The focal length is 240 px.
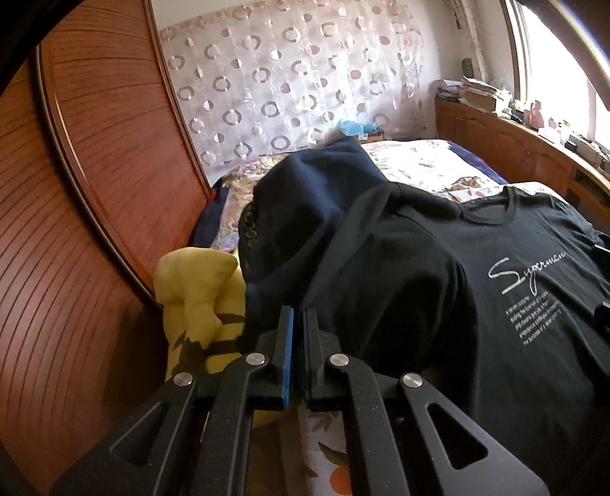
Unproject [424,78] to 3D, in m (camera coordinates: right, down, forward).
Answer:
(1.097, -1.567, 1.380)

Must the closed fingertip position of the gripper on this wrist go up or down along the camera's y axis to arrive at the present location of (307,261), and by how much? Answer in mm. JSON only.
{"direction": "up", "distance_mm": 33}

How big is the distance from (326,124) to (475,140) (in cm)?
124.2

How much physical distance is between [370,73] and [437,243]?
6.518 feet

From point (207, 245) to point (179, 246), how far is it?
0.437ft

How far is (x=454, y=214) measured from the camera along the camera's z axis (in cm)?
26.1

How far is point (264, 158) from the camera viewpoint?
1236 mm

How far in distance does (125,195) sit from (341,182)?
558 mm

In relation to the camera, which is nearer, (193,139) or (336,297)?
(336,297)

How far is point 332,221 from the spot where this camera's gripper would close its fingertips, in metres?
0.077

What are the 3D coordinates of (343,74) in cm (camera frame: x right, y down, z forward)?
(35.1, -143.9, 141.0)

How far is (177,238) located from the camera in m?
0.723

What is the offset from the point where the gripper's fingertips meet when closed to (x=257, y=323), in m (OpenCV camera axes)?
(-0.023, 0.003, 0.000)

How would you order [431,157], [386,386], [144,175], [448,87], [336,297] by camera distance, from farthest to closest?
[448,87] > [431,157] > [144,175] > [336,297] > [386,386]

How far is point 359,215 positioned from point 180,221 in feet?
2.515

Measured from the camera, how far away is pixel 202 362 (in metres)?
0.277

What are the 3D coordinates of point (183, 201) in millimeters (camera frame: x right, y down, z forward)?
(-440, -218, 811)

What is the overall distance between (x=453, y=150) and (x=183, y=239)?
1.466 m

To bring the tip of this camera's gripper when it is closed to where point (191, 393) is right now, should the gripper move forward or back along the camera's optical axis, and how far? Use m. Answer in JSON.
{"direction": "back", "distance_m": 0.072}

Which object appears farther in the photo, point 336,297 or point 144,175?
point 144,175

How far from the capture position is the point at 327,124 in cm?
169.6

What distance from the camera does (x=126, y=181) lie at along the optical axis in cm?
48.6

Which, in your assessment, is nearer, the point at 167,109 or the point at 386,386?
the point at 386,386

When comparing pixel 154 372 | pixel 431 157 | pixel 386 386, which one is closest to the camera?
pixel 386 386

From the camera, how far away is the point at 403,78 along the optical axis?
4.593 feet

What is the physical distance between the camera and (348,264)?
139 mm

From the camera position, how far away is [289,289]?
136 mm
